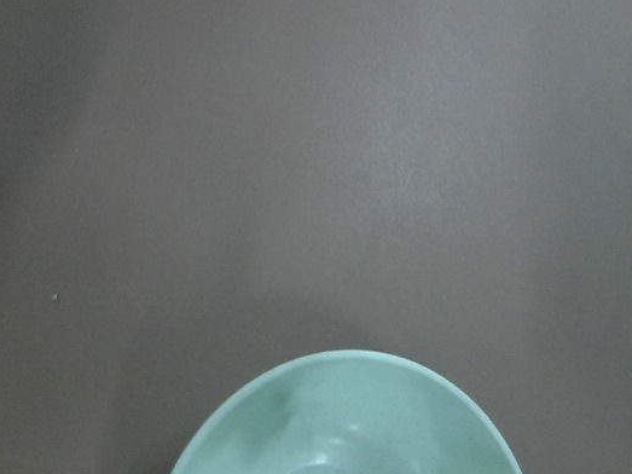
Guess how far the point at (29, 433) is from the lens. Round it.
approximately 22 cm
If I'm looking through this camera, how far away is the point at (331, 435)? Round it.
approximately 24 cm
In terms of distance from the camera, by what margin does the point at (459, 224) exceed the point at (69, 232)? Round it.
approximately 5 cm
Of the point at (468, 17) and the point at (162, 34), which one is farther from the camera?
the point at (468, 17)
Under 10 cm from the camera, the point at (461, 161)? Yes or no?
no
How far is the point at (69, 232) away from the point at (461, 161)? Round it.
approximately 20 cm
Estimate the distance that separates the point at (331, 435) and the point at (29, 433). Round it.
approximately 12 cm
